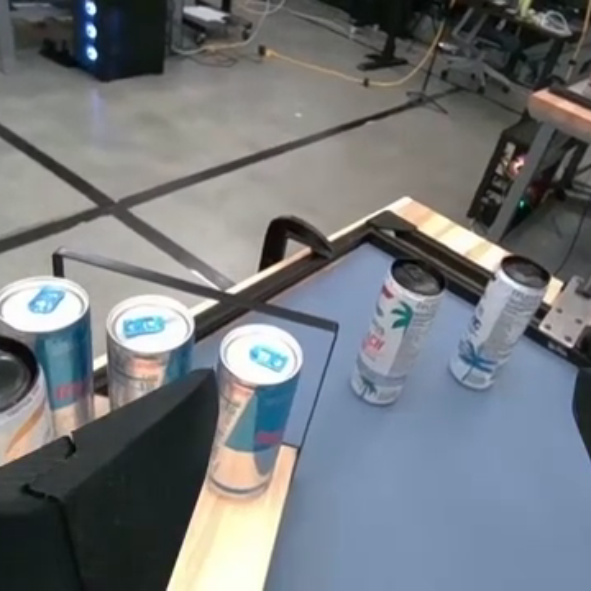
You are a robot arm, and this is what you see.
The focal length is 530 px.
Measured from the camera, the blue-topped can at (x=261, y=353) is 34.1 cm away.
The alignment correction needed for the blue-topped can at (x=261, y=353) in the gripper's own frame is 6.6 cm to the left and 9.3 cm down.
